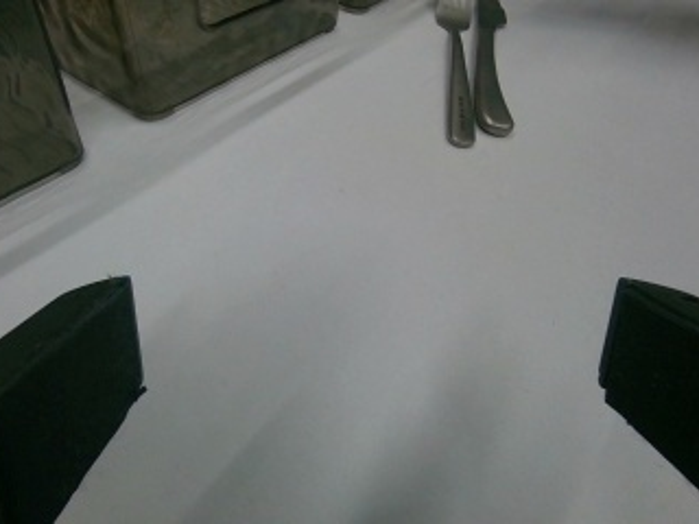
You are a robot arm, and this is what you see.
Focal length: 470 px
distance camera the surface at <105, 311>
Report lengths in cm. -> around 7.1 cm
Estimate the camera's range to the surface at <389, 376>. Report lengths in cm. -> around 14.5 cm
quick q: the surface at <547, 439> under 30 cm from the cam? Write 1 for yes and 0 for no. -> 1
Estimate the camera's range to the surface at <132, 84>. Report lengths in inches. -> around 7.8 in
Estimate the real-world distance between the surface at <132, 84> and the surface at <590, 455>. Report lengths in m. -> around 0.218 m
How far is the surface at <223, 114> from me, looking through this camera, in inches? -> around 8.7 in
